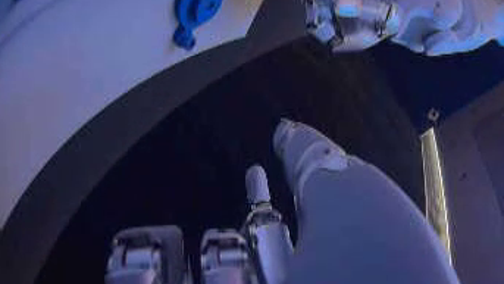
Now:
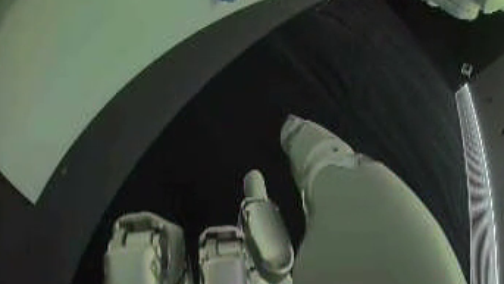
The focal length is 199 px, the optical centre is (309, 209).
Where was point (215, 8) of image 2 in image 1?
[173, 54]
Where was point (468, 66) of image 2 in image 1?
[434, 112]
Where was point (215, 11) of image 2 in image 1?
[172, 57]
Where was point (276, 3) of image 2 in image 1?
[241, 44]
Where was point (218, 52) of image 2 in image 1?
[176, 91]
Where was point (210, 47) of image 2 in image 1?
[168, 87]
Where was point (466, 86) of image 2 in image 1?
[431, 130]
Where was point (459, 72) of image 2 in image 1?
[425, 117]
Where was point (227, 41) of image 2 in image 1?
[186, 81]
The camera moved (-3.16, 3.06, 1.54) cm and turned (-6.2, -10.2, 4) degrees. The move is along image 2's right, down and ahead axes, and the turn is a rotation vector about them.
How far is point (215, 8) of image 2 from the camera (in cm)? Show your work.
In image 1: (173, 54)
Lens distortion: too large to triangulate
Depth by eye ~ 16.9 cm
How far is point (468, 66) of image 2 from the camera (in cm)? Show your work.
In image 1: (434, 112)
Lens distortion: too large to triangulate
Depth by eye ~ 176.0 cm
